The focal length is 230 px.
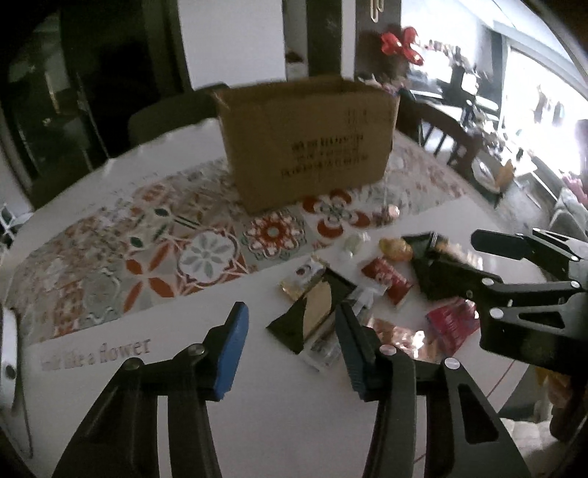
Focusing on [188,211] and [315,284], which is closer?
[315,284]

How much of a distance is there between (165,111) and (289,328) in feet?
2.398

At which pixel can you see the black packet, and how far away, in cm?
(312, 313), 20.9 cm

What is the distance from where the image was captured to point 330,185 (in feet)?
1.029

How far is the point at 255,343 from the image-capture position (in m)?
0.202

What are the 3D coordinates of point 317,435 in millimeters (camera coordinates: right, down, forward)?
(23, 160, 145)

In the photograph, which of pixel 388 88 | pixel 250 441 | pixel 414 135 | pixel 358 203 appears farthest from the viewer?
pixel 388 88

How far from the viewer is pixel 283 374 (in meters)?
0.183

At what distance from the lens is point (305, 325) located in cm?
20.4

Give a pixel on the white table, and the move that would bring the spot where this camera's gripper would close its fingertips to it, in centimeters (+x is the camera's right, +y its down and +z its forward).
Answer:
(163, 328), offset (-14.1, 5.1, 8.0)

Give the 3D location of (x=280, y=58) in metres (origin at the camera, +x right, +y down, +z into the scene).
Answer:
(-0.065, -1.205, 1.044)

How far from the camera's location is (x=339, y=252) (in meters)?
0.264

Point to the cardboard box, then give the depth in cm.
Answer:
(309, 143), 24.7 cm

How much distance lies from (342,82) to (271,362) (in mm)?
435

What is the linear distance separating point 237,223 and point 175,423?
277 millimetres

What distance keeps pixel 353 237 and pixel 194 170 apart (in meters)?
0.330

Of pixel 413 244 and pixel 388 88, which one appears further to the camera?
pixel 388 88

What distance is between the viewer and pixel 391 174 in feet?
1.188

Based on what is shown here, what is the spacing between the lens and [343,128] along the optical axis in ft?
0.799

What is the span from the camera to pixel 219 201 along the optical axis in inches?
13.02
